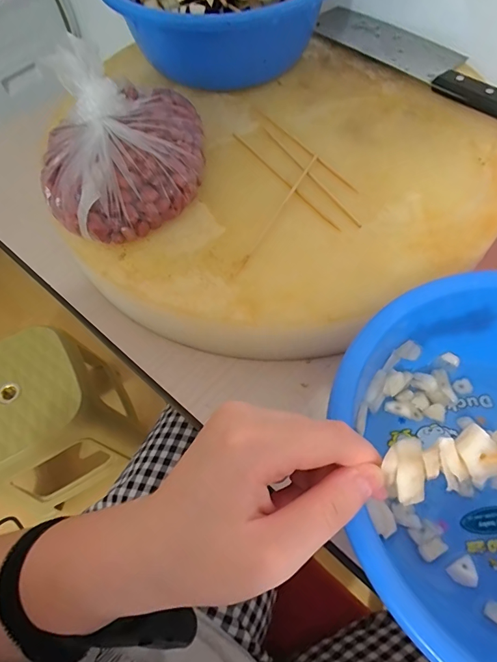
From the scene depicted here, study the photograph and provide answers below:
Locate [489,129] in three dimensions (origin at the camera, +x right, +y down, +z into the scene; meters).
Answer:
(0.212, -0.177, 0.349)

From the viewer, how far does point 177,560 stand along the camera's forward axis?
0.523 feet

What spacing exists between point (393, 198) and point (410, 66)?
0.577 ft

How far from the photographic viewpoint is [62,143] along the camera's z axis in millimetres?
306

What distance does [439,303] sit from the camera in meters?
0.255

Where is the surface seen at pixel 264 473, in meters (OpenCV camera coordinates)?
(0.006, 0.055, 0.153)

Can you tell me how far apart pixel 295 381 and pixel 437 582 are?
15.1cm

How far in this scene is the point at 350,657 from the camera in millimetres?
405

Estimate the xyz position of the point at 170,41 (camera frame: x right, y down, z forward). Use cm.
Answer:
(-7.1, -26.3, 36.1)

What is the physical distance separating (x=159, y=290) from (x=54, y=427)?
0.594 metres

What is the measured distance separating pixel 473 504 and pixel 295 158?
289 mm

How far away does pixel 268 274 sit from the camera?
0.279 metres

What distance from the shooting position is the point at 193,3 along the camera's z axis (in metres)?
0.330

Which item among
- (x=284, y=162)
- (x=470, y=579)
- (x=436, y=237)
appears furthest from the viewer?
(x=284, y=162)

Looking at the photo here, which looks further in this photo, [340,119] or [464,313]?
[340,119]

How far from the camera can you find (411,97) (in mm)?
377

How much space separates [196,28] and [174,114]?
3.23 inches

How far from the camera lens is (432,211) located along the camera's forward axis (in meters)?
0.310

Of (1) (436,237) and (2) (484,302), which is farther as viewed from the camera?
(1) (436,237)

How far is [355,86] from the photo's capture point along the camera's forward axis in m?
0.388

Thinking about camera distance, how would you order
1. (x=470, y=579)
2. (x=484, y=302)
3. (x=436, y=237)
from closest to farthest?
1. (x=470, y=579)
2. (x=484, y=302)
3. (x=436, y=237)

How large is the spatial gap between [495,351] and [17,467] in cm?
79.7

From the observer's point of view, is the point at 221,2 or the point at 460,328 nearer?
the point at 460,328
